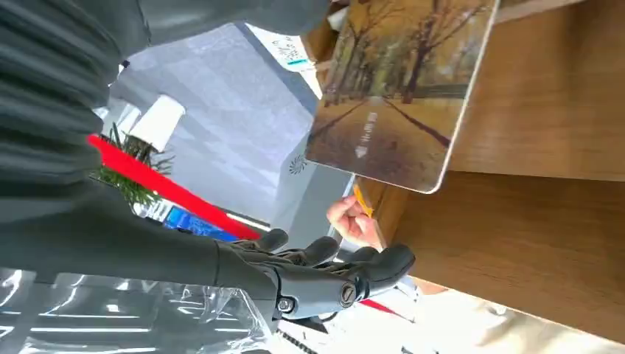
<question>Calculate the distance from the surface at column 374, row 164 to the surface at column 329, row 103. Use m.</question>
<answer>about 0.031 metres</answer>
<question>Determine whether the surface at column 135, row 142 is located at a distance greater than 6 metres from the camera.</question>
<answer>no</answer>
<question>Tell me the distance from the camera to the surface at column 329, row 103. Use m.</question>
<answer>about 0.109 metres</answer>
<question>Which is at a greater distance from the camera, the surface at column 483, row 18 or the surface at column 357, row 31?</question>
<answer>the surface at column 357, row 31</answer>
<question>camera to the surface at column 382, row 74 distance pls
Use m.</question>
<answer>about 0.094 metres</answer>
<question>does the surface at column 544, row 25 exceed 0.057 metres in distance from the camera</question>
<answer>yes</answer>
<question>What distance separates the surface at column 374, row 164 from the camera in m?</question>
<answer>about 0.090 metres</answer>
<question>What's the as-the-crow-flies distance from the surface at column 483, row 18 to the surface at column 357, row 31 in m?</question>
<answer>about 0.041 metres</answer>
